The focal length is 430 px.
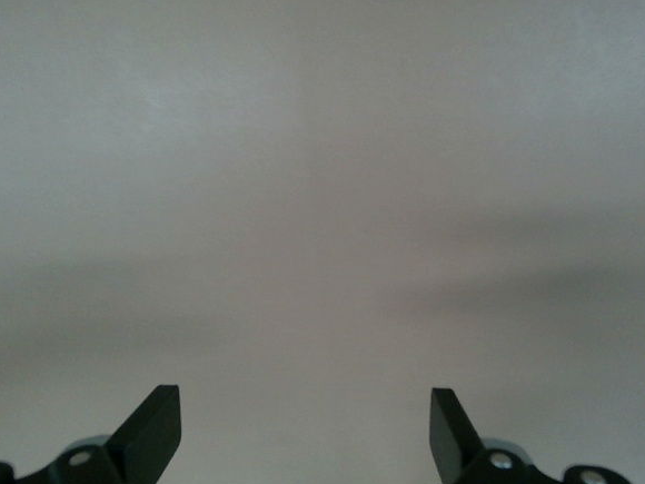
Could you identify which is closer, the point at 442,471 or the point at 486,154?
the point at 442,471

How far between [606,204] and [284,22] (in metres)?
0.407

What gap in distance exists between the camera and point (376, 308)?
518 millimetres

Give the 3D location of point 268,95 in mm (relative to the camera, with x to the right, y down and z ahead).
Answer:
(-59, -161, 471)

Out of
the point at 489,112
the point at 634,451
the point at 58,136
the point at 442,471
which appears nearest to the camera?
the point at 442,471

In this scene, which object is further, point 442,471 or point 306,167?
point 306,167

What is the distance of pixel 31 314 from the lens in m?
0.551

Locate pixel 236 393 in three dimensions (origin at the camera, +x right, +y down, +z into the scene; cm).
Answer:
(-11.0, 19.4, 55.6)

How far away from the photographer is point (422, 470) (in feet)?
1.842

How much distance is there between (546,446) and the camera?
21.25 inches

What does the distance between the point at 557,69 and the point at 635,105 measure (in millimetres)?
93

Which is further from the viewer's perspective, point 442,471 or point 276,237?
point 276,237

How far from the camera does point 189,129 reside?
0.486 m

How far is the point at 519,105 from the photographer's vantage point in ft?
1.489

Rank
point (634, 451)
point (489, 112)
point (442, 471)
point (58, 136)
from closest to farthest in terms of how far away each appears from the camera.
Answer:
point (442, 471)
point (489, 112)
point (58, 136)
point (634, 451)

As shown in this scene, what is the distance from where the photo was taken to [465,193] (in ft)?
1.573

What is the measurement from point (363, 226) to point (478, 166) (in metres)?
0.145

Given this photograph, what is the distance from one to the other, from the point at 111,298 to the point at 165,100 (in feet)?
0.819

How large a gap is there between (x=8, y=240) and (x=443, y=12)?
1.860ft

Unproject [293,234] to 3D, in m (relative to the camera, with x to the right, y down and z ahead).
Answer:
(-0.034, -0.009, 0.505)

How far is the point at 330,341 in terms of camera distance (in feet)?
1.744

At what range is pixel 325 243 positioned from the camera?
19.86 inches

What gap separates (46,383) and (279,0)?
0.554 m
